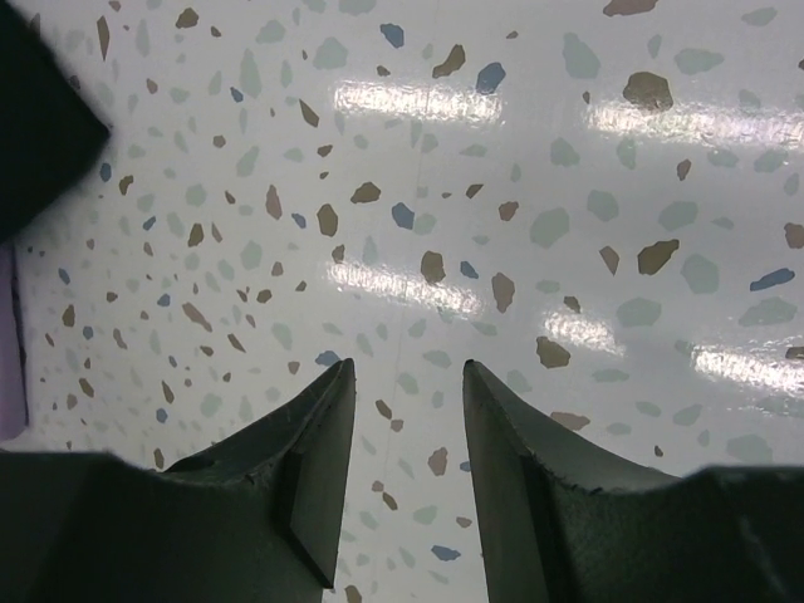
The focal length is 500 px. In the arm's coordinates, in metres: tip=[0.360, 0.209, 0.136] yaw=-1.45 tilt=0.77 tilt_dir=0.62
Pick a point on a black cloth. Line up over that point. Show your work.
Black cloth: pixel (52, 135)
Going straight down, the gripper lands at: (509, 297)
Offset right in the picture ≈ -0.333 m
Offset up in the picture ≈ 0.096 m
Picture right, in the arm's axes = (cos(yaw), sin(yaw)) = (cos(-1.45), sin(-1.45)) = (0.121, -0.993)
Picture up, in the arm's axes = (-sin(yaw), cos(yaw)) = (0.993, 0.121)
Move = offset right × picture right + offset up × picture up = -0.333 × (0.121, -0.993) + 0.096 × (0.993, 0.121) = (0.055, 0.342) m
New position = tip + move = (0.360, 0.209) + (0.055, 0.342) = (0.415, 0.551) m
Length of the move = √(0.055² + 0.342²) = 0.346 m
Lined up before the move (within 0.02 m)? 0.346 ≥ 0.02, so no
